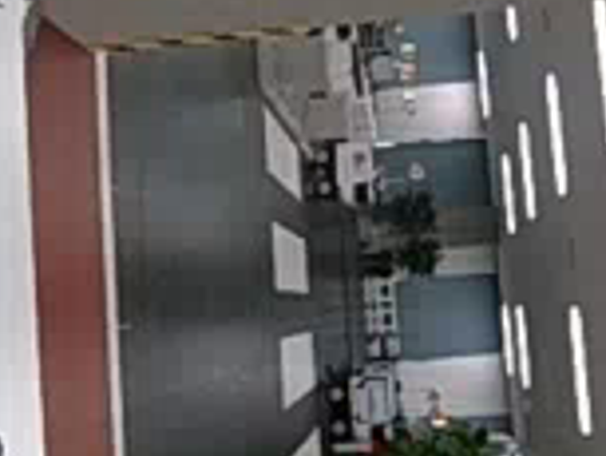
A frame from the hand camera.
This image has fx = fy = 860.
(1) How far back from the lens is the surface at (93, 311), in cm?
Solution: 312
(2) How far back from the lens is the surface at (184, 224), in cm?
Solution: 441
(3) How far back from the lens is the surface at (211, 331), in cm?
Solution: 475
